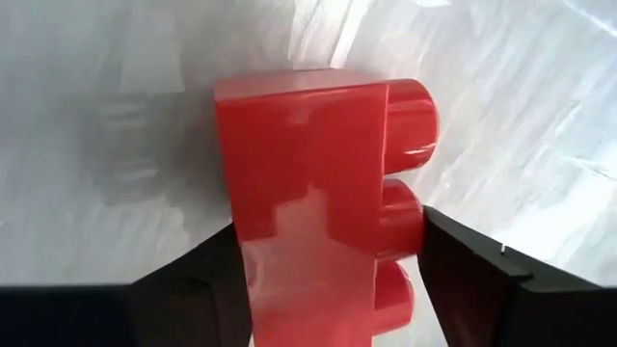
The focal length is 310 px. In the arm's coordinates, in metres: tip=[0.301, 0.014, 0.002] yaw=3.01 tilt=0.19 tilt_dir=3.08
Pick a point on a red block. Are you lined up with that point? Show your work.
Red block: at (308, 193)
Spot straight below the gripper: (336, 228)
Gap right in the picture ≈ -0.013 m
Gap up in the picture ≈ 0.022 m
Picture right, in the arm's axes = (cos(yaw), sin(yaw)) = (cos(3.01), sin(3.01)) = (-0.991, 0.131)
Picture up, in the arm's axes = (-sin(yaw), cos(yaw)) = (-0.131, -0.991)
Move = gap right · picture right + gap up · picture up = -0.013 · (-0.991, 0.131) + 0.022 · (-0.131, -0.991) = (0.010, -0.024) m
New position = tip + move = (0.301, 0.014) + (0.010, -0.024) = (0.311, -0.010) m
Distance to move = √(0.010² + (-0.024)²) = 0.026 m
Lined up (within 0.02 m)? 0.026 ≥ 0.02, so no
